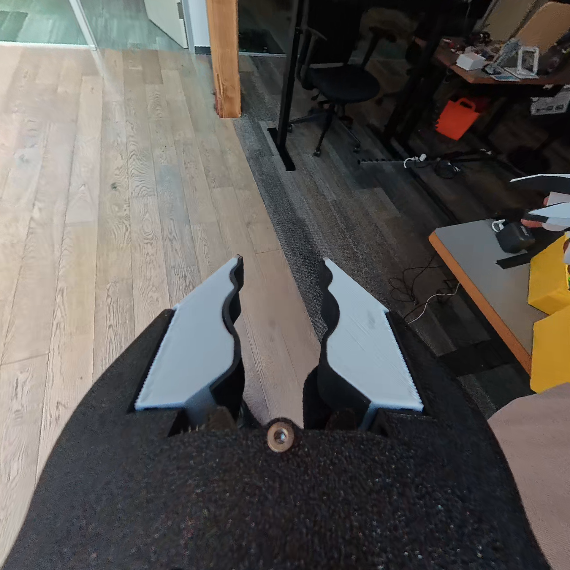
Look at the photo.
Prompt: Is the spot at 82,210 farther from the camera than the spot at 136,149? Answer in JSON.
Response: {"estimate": false}

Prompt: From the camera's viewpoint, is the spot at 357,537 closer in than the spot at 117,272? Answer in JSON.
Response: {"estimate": true}

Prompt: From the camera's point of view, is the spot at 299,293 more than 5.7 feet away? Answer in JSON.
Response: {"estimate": false}

